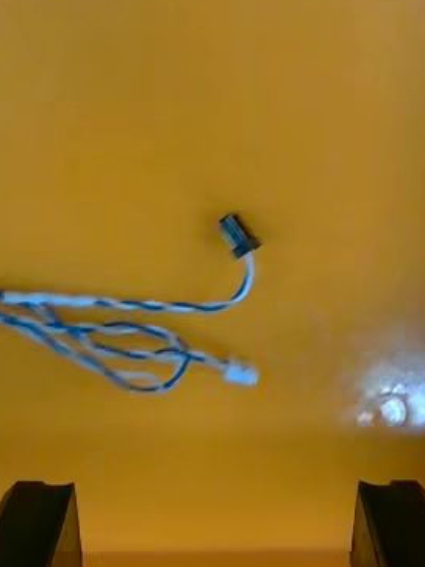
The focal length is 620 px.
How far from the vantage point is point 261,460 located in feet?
0.628

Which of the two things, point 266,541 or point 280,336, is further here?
point 266,541

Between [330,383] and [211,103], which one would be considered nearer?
[211,103]

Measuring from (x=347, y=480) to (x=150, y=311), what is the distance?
0.274 ft

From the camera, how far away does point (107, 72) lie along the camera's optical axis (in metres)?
0.137

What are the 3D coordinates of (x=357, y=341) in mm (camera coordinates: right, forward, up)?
(40, 174, -16)

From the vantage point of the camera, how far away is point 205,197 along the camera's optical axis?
152mm

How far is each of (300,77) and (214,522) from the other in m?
0.138

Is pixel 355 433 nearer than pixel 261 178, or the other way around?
pixel 261 178

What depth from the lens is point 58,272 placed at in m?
0.160

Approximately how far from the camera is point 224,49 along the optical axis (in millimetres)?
135

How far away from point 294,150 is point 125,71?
0.145ft

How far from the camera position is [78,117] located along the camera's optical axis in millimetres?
141

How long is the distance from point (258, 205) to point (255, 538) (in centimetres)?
11.2

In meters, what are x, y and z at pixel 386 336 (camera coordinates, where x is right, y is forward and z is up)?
(0.048, 0.174, -0.014)

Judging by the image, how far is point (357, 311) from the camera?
16.9cm

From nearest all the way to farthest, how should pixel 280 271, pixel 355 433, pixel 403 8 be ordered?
pixel 403 8 < pixel 280 271 < pixel 355 433

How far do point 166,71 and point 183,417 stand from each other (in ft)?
0.322

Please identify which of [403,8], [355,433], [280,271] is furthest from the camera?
[355,433]

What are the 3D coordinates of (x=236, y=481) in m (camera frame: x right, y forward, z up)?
(0.007, 0.195, -0.059)

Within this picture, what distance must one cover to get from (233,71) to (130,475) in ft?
0.401

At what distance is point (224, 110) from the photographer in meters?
0.142

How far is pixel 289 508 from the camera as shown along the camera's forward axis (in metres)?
0.201
